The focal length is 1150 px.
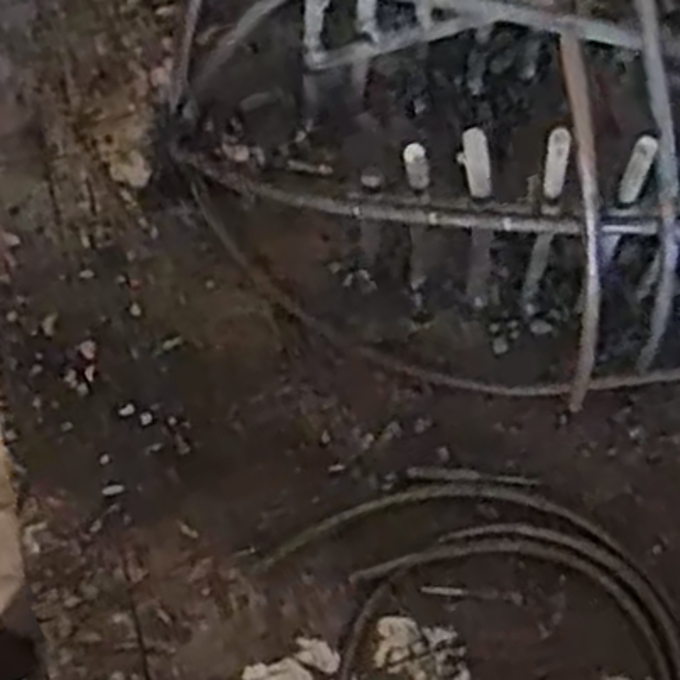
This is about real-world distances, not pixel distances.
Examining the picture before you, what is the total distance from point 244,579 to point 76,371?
0.286ft

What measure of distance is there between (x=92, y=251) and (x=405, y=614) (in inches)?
6.28

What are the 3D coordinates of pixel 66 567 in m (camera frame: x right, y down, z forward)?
(-0.086, 0.072, 0.366)

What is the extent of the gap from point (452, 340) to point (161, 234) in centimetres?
10.5

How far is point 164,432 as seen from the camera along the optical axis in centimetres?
37.8

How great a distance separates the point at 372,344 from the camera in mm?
387

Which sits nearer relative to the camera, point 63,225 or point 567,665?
point 567,665

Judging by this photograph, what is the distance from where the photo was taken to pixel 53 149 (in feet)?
1.328

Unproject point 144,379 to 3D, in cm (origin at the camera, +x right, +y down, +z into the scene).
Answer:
(-6.4, 1.3, 38.2)

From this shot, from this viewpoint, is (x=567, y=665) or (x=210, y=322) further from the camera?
(x=210, y=322)

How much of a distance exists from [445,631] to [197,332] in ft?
0.421

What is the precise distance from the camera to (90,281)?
0.390 meters

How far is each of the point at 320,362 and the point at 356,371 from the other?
0.012m

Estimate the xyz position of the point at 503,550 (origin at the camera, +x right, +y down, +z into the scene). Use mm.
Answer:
(52, 67, 360)

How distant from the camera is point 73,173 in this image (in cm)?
40.3

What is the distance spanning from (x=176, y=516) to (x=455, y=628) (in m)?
0.096

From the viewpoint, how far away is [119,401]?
38.0cm

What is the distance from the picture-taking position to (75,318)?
386mm

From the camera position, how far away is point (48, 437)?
1.232 feet

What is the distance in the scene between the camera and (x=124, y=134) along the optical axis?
408mm

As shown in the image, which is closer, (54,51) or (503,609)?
(503,609)
